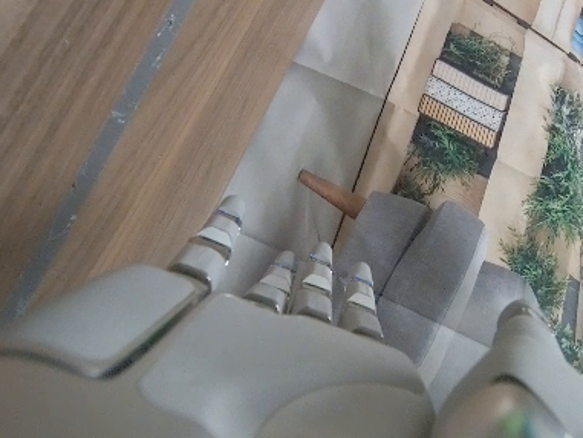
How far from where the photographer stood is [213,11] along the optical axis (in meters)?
0.27

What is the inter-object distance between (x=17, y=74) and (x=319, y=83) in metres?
0.37

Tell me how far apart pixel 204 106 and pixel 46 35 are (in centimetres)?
15.6

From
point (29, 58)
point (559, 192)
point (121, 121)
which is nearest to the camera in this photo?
point (29, 58)

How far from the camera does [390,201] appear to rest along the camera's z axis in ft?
1.48

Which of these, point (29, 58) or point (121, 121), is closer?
point (29, 58)

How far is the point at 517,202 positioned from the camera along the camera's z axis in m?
0.43

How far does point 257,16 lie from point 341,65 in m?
0.18

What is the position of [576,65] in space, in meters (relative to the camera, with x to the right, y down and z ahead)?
(0.482, -0.246, 0.496)

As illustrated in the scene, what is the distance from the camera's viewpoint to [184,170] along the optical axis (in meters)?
0.35

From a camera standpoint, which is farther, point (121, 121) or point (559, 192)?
point (559, 192)

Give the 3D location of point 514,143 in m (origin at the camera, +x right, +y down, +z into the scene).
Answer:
(0.326, -0.105, 0.443)

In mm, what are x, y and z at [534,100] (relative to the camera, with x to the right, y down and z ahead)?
(372, -172, 461)

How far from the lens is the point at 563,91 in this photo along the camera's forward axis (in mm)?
478

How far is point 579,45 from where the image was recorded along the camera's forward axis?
19.72 inches

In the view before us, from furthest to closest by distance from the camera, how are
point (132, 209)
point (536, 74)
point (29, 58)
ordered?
point (536, 74) > point (132, 209) > point (29, 58)

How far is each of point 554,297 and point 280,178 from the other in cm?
41.4

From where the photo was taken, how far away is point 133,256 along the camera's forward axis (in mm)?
339

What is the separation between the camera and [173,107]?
0.931 ft

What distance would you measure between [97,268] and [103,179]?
77 mm

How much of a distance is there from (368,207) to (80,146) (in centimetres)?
32.7

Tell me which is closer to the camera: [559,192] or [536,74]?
[559,192]

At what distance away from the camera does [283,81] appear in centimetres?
49.6
